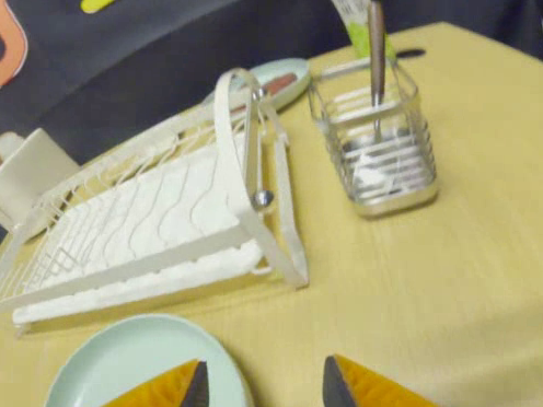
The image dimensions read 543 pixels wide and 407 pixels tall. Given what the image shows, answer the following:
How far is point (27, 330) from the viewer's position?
1.205 ft

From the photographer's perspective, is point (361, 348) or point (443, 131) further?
point (443, 131)

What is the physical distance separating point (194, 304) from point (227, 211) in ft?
0.382

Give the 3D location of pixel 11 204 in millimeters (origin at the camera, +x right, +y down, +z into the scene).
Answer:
(-466, -8, 507)

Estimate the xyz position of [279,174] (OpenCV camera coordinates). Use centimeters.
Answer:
(0.8, -3.2, 34.3)

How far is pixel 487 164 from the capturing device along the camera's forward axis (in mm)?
272

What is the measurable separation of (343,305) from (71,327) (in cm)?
30.8

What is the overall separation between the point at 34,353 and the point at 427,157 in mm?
492

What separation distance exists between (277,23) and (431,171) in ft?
2.046

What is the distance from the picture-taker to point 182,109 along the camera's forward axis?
815 millimetres

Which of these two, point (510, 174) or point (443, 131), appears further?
point (443, 131)

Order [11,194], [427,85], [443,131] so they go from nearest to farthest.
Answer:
1. [443,131]
2. [427,85]
3. [11,194]

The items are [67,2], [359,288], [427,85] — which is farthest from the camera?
[67,2]

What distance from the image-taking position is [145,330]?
257 mm

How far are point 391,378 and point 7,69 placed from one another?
1040mm

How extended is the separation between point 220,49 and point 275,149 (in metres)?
0.494

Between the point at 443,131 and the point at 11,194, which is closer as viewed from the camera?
the point at 443,131

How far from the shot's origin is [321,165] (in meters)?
0.369

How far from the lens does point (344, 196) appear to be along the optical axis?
1.048 feet

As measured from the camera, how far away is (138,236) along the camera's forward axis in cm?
39.5

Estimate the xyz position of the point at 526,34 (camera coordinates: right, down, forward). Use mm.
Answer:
(662, -525, 625)

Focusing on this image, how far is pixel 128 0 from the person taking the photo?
61.6 centimetres

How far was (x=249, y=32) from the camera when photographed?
700 mm
